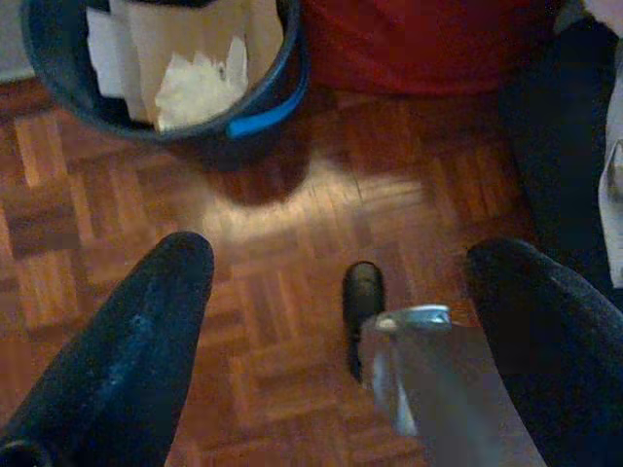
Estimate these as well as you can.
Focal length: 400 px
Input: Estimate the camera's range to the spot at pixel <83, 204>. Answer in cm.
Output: 65.3 centimetres.
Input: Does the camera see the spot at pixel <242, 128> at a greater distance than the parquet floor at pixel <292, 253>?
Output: No.
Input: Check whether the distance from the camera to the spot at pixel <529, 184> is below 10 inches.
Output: No.
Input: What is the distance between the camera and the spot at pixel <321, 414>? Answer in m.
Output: 0.624 metres.
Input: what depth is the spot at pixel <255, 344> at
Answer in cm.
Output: 63.3 centimetres.
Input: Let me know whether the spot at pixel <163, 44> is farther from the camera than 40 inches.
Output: No.
